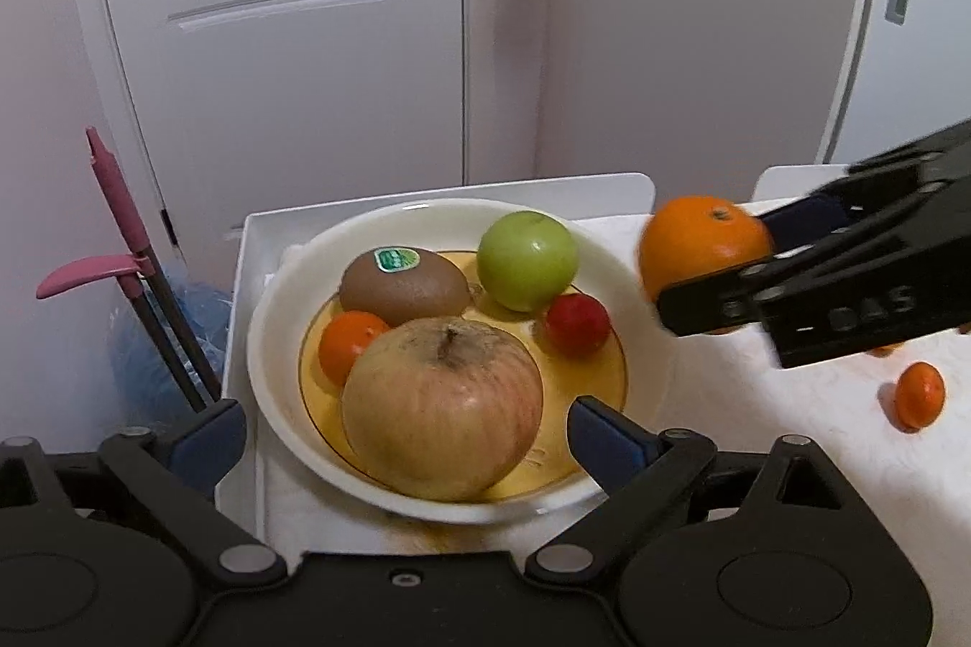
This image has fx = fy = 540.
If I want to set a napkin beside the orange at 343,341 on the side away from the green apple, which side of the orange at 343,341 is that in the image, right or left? left
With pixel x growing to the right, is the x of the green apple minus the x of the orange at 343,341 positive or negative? positive
